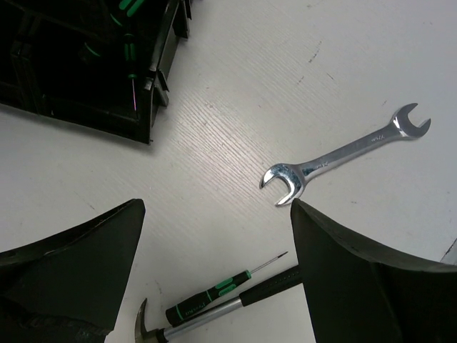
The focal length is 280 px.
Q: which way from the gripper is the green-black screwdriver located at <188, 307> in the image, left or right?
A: Left.
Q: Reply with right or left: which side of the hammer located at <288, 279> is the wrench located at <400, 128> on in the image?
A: Right.
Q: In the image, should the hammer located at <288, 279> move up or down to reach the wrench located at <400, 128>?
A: Up.
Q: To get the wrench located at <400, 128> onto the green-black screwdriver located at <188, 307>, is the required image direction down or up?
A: Down.
